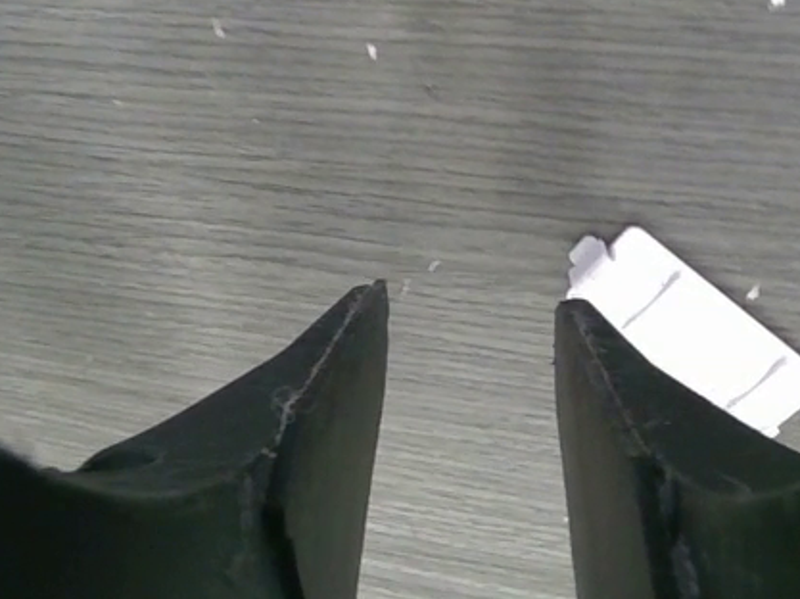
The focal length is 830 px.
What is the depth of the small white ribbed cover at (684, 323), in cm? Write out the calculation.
True span ≈ 6.2 cm
Endpoints: (578, 244), (799, 410)
Apparent span = √((799 − 578)² + (410 − 244)²) = 276 px
Distance from the camera = focal length × true span / apparent span = 830 × 6.2 / 276 = 18.6 cm
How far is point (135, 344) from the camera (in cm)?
21.8
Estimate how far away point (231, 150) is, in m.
0.189
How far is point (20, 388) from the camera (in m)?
0.233
